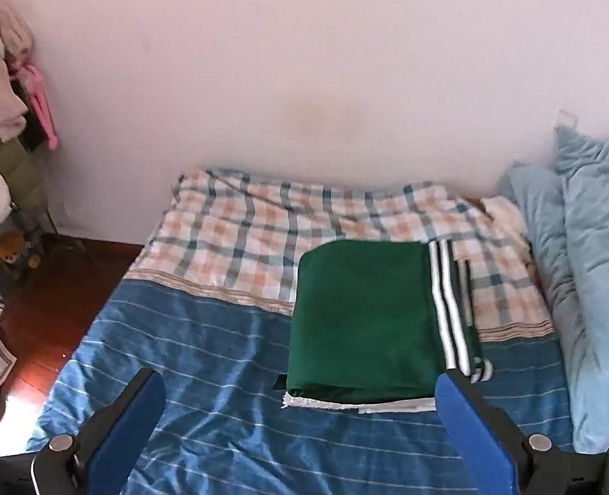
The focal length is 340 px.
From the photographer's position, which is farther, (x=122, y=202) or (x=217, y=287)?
(x=122, y=202)

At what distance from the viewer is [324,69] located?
2.855 ft

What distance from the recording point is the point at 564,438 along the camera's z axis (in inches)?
17.88

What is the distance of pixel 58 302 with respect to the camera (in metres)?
1.237

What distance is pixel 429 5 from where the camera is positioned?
27.07 inches

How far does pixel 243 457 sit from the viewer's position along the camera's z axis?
48.4cm

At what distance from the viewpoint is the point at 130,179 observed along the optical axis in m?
1.221

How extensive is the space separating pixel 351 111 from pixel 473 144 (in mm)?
395

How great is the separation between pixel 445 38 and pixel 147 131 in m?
1.017

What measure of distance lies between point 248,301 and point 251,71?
0.670 meters

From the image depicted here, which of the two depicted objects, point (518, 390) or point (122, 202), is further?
point (122, 202)

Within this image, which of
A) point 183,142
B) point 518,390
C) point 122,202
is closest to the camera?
point 518,390

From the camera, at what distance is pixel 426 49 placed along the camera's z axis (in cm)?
77.3

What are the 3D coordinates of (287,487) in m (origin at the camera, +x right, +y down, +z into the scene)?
(-0.028, 0.389, 0.447)

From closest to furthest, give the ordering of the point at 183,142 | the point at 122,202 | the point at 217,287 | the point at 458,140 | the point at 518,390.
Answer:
the point at 518,390, the point at 217,287, the point at 458,140, the point at 183,142, the point at 122,202

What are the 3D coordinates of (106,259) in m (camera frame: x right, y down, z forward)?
(-0.958, 0.043, 1.436)

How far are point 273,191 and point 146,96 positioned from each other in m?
0.567

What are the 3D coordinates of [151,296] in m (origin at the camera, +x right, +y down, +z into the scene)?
(-0.357, 0.110, 0.725)

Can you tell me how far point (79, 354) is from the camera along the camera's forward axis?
1.943ft

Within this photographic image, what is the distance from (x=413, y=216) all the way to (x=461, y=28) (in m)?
0.574

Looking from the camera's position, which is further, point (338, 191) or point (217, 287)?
point (338, 191)

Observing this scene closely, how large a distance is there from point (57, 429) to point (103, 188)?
1087 millimetres

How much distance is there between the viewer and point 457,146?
3.079 ft
